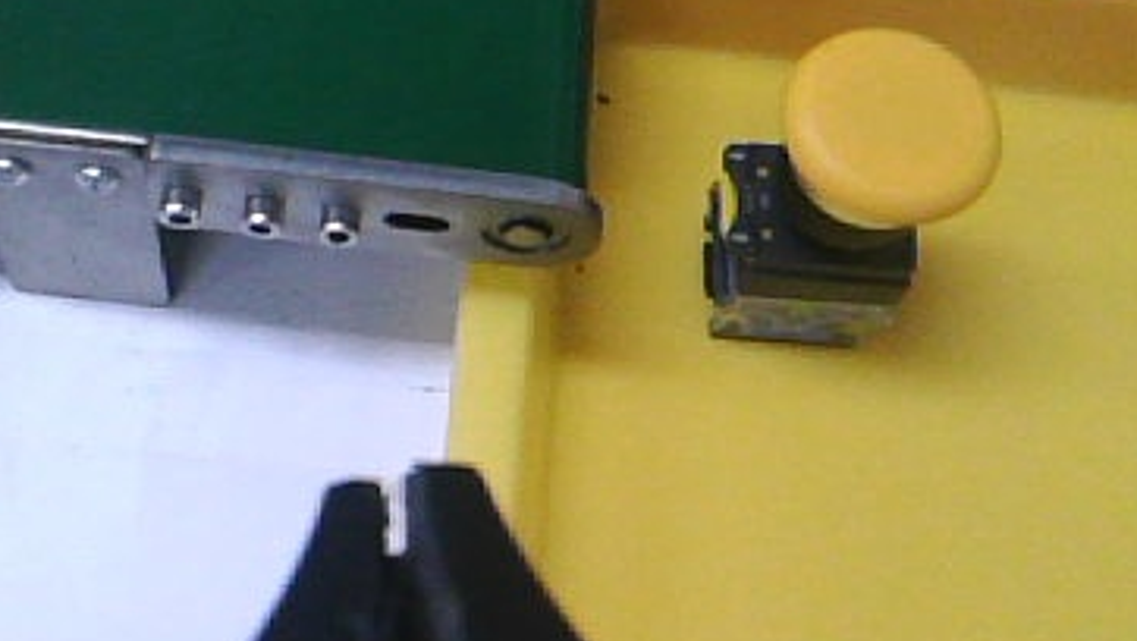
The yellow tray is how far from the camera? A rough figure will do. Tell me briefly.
12 inches.

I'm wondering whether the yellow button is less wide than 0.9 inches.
No.

